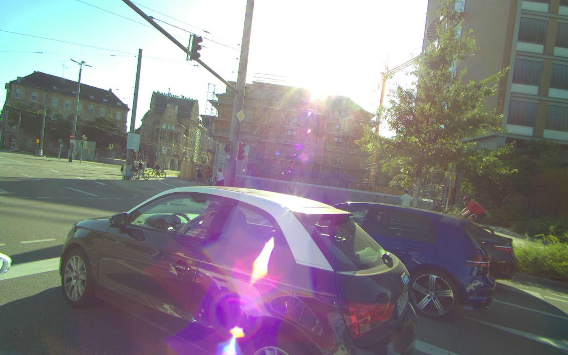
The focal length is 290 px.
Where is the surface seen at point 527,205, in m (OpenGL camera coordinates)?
(21.74, -1.73, -26.18)

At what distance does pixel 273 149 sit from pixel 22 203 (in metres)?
29.8

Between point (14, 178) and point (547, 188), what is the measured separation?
33714mm

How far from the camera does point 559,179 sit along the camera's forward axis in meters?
23.8

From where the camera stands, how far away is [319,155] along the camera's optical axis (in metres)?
38.1

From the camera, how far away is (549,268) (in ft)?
25.1

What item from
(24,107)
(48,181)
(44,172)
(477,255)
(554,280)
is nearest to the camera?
(477,255)

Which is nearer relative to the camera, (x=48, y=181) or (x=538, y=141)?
(x=48, y=181)

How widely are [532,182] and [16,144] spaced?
95294 mm

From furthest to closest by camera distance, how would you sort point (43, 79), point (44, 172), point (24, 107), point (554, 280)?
1. point (43, 79)
2. point (24, 107)
3. point (44, 172)
4. point (554, 280)

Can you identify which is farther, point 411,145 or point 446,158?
point 411,145

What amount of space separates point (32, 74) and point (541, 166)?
99.9 metres

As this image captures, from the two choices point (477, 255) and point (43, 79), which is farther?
point (43, 79)

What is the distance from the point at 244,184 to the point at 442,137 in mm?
14744

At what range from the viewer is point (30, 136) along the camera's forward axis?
70.9m

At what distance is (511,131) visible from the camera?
25.2 feet

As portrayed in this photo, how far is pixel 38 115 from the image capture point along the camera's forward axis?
63551 mm

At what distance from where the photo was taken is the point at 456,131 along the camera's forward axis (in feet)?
28.4

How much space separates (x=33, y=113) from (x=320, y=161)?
216 ft

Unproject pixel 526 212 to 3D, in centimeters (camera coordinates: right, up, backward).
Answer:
(1826, -195, -2214)

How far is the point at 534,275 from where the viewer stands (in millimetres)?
7691

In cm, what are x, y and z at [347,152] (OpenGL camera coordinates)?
(792, 402, -3700)

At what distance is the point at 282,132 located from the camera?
3743 centimetres
